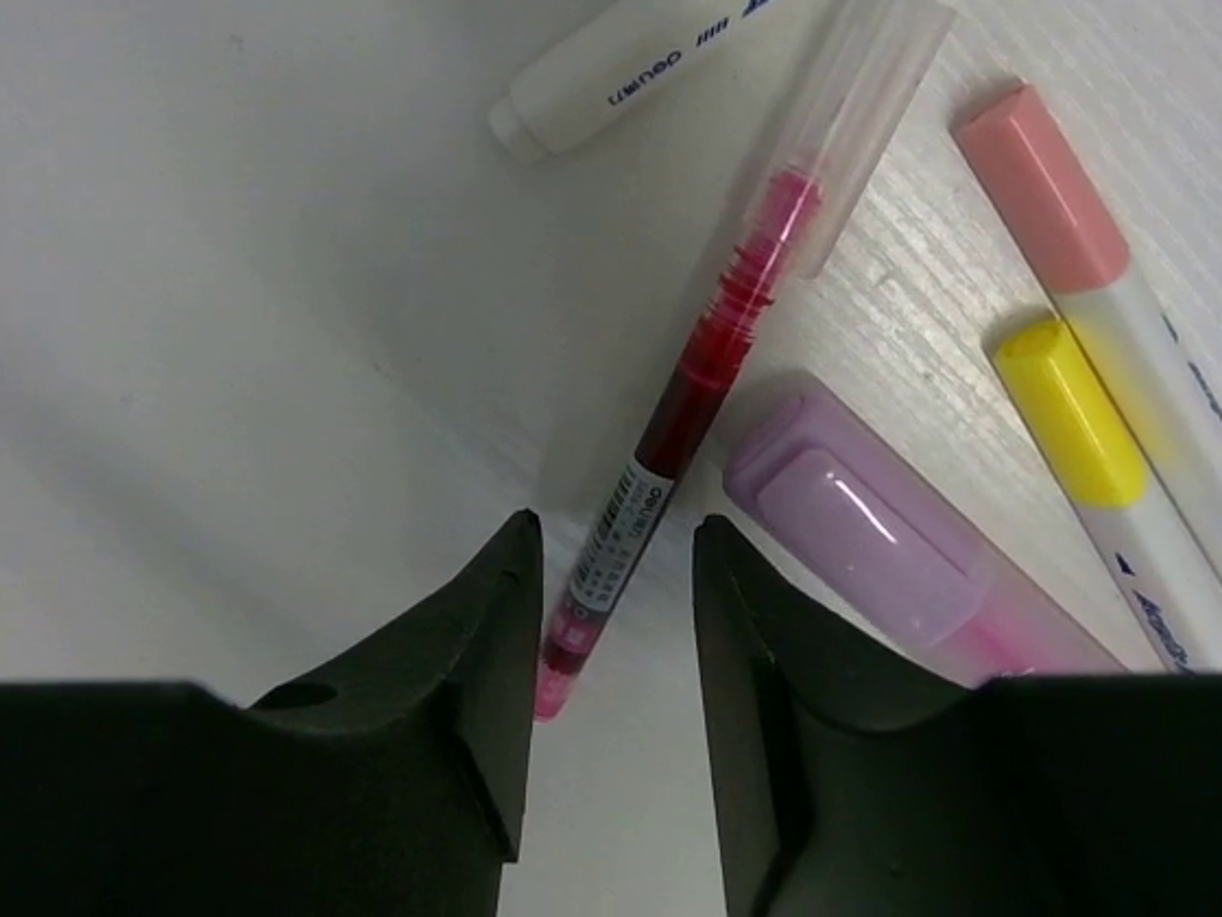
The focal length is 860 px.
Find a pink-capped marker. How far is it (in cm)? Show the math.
Pixel: (1076, 243)
Edge pixels: (1117, 405), (1191, 360)
Apparent span = sqrt((1191 - 1117)**2 + (405 - 360)**2) = 87 px
Real span ~ 1.3 cm
Depth = focal length * real span / apparent span = 860 * 1.3 / 87 = 12.9 cm
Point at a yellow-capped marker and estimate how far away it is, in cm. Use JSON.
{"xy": [1098, 448], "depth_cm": 13.5}
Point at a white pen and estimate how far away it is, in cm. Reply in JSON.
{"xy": [716, 5], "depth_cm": 12.5}
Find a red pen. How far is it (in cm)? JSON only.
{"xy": [695, 394], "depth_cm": 14.2}
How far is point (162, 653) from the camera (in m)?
0.177
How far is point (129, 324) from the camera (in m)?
0.152
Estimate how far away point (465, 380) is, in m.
0.150
